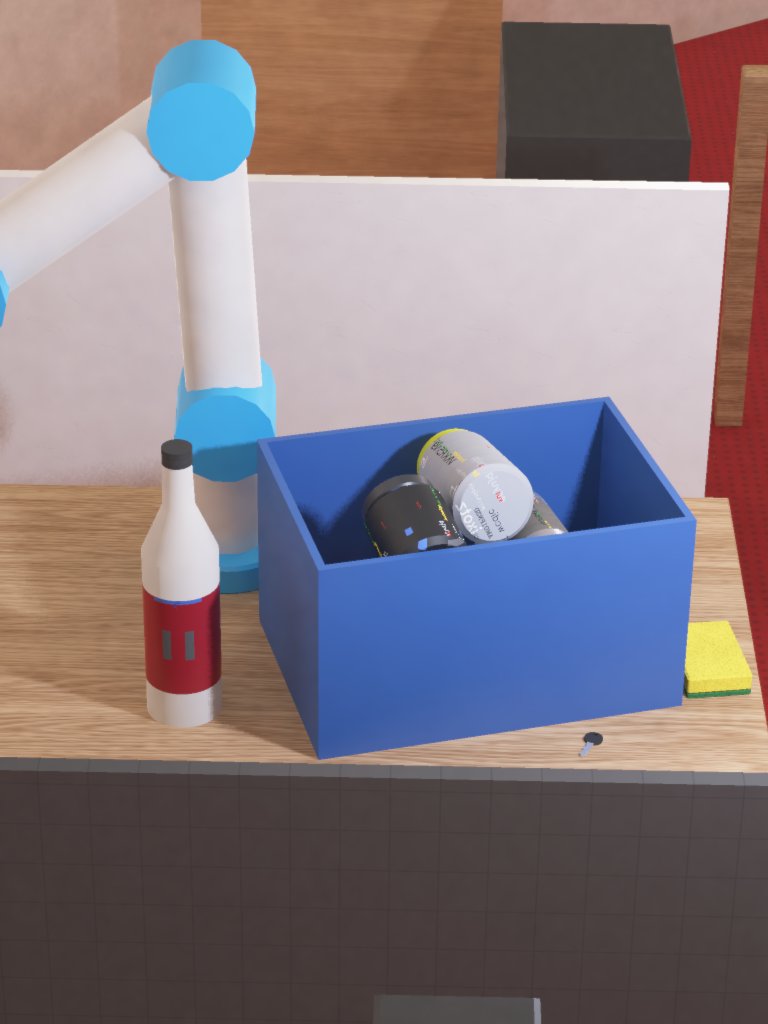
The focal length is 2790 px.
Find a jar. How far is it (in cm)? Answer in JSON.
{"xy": [409, 518], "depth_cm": 268.1}
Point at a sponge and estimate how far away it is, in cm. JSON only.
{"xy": [714, 662], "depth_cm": 285.7}
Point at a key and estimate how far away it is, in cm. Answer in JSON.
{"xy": [590, 742], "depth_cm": 277.1}
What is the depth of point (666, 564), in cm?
273.8
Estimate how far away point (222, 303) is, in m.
2.85
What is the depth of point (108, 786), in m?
2.52
